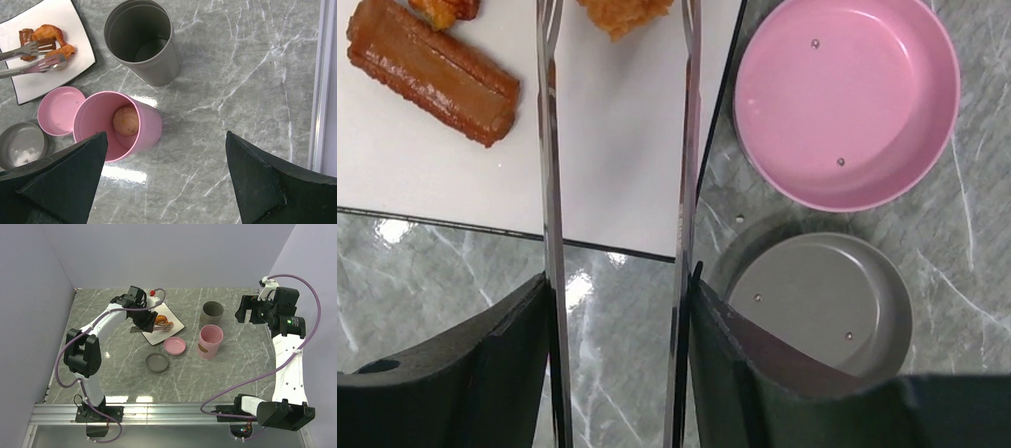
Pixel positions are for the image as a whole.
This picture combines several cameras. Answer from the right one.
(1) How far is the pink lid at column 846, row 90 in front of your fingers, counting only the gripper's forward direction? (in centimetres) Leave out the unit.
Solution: 13.3
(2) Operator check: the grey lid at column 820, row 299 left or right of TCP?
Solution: right
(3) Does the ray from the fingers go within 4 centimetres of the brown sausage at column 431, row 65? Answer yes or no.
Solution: no
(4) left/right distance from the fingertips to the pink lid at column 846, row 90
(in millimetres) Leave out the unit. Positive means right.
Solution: 116
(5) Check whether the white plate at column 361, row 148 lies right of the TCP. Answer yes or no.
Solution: no
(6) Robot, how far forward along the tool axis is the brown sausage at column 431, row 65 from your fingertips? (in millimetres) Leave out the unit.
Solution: 96
